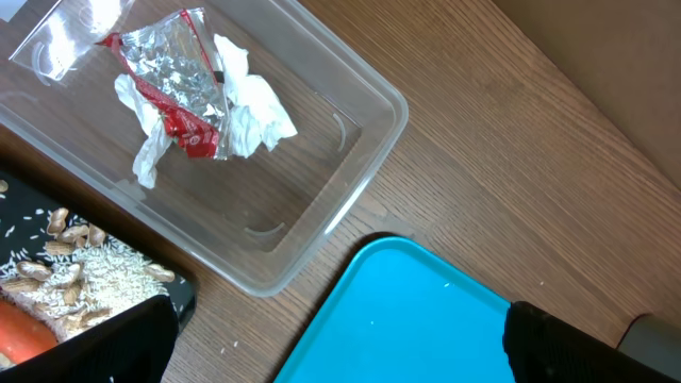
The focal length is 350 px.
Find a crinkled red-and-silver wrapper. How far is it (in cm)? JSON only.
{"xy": [164, 52], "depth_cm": 27.0}
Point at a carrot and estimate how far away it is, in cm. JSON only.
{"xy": [27, 336], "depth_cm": 28.4}
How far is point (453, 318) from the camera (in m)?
0.374
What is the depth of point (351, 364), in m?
0.355
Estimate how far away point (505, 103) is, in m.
0.386
